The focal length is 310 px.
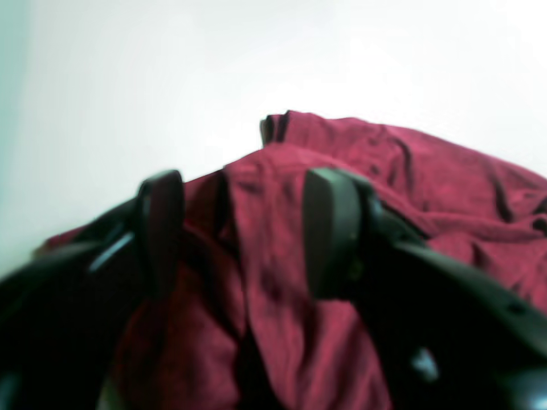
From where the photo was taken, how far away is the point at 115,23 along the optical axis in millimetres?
170

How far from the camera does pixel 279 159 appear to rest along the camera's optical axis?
0.183m

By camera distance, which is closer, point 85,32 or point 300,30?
point 85,32

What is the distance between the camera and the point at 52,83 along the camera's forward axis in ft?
0.501

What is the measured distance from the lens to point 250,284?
0.530 ft

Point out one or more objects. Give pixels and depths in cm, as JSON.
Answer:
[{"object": "t-shirt", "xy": [389, 171], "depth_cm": 21.5}]

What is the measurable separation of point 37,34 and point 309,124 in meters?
0.159

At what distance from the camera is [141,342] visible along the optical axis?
14.3 cm

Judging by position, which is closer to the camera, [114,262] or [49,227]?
[114,262]

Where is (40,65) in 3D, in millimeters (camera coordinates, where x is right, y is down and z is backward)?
(-122, -74, -152)

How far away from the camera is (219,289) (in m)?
0.157

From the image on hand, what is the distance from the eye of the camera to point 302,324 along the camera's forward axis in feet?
0.565

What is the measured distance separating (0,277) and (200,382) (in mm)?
105

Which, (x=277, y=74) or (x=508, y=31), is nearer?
(x=277, y=74)

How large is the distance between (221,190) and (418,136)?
145 mm

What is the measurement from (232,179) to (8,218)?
0.110 meters

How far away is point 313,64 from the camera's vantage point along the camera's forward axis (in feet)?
0.701

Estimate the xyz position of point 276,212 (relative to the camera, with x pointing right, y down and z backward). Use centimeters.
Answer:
(0.1, 0.4, -17.8)
